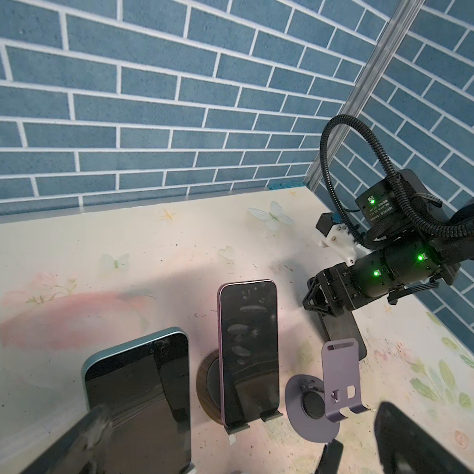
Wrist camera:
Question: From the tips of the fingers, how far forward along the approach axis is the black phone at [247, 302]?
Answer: About 0.170m.

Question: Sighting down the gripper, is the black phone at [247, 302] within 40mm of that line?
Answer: Nope.

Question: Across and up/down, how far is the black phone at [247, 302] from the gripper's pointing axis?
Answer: Right 0.005m, down 0.082m.

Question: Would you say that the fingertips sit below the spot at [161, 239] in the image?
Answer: Yep.

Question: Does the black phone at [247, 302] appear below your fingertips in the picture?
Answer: Nope.

